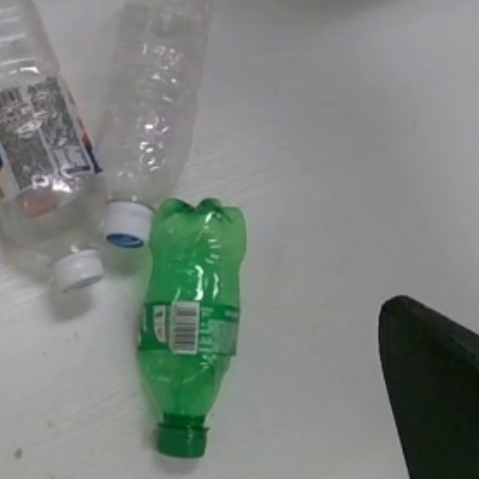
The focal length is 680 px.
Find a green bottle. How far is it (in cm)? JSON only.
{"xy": [191, 302], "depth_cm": 40.8}
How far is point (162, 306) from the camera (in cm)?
41.4
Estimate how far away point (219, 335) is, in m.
0.409
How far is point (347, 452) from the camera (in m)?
0.460
